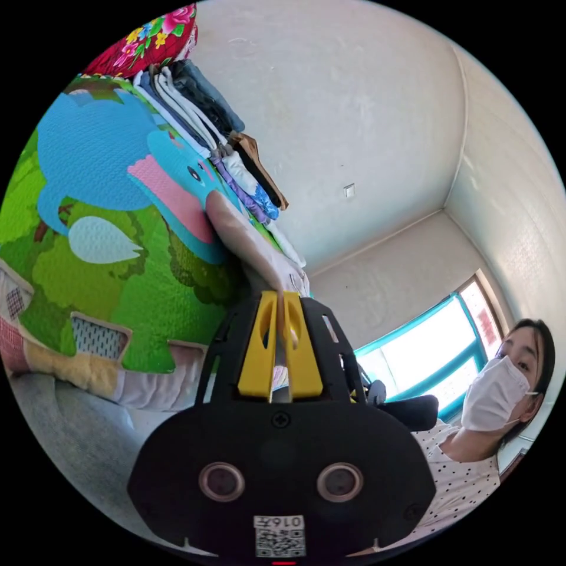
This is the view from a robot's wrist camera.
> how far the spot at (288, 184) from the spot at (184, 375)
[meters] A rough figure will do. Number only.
1.13
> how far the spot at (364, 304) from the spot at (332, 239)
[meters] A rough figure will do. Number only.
0.89
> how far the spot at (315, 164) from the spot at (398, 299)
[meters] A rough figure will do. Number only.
1.77
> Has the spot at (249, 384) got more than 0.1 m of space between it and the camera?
No
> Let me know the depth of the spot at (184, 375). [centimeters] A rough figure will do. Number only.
11
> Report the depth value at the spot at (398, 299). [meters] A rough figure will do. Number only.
1.75
